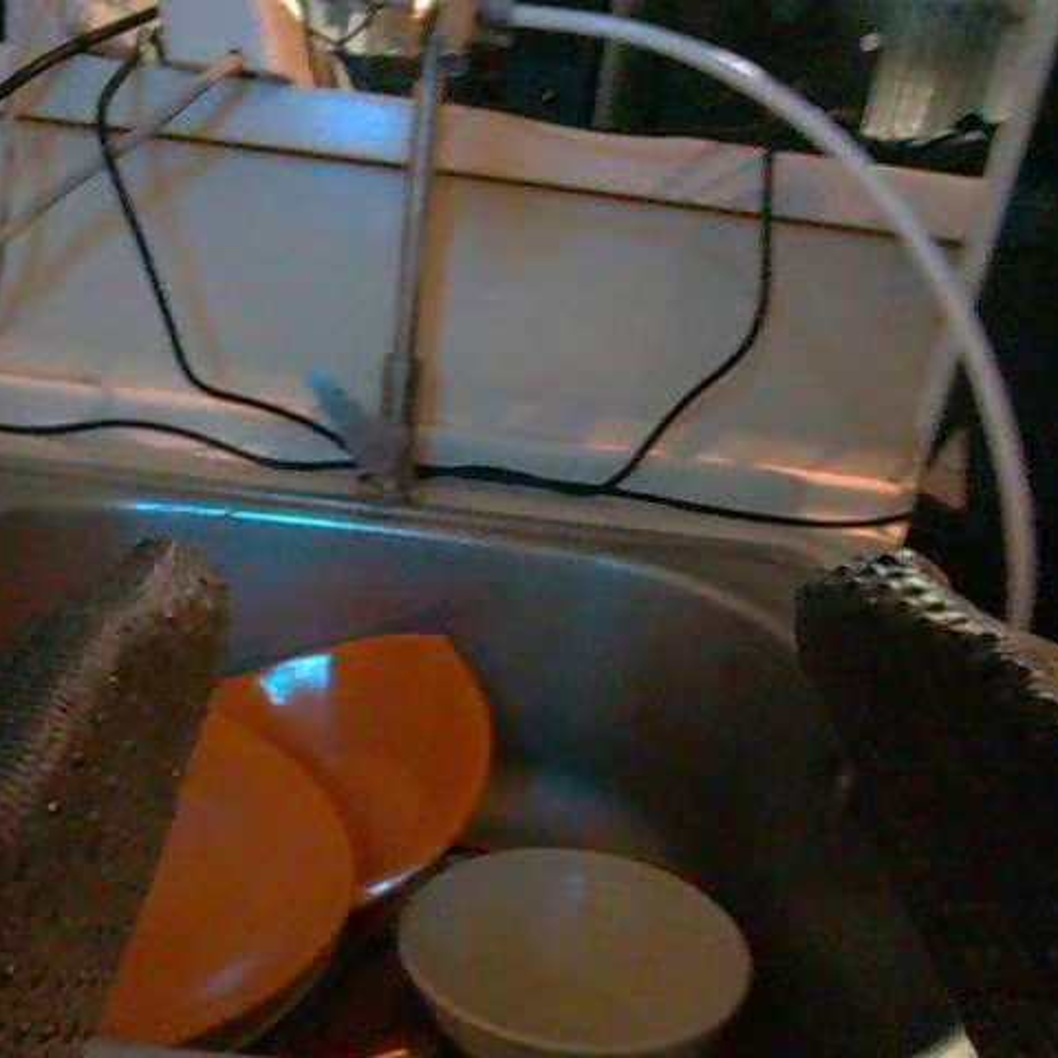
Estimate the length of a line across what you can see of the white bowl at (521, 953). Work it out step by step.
Real size ≈ 17.6 cm
Endpoints: (397, 953), (750, 953)
Size in the image = 750 - 397 = 353 px
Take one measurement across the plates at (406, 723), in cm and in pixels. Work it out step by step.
Real size ≈ 11.0 cm
Endpoints: (320, 783), (475, 677)
Size in the image = √((475 - 320)² + (783 - 677)²) = 188 px
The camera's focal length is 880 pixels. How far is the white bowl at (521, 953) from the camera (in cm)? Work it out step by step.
Depth = focal length × real size / size in the image = 880 × 17.6 / 353 = 43.9 cm
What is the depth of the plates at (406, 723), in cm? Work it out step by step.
Depth = focal length × real size / size in the image = 880 × 11.0 / 188 = 51.5 cm
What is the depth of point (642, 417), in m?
0.61
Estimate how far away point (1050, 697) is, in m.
0.07
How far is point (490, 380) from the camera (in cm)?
60.5
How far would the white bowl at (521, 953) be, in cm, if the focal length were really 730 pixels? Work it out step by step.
Depth = focal length × real size / size in the image = 730 × 17.6 / 353 = 36.4 cm
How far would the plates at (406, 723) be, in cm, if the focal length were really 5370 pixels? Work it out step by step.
Depth = focal length × real size / size in the image = 5370 × 11.0 / 188 = 314.2 cm
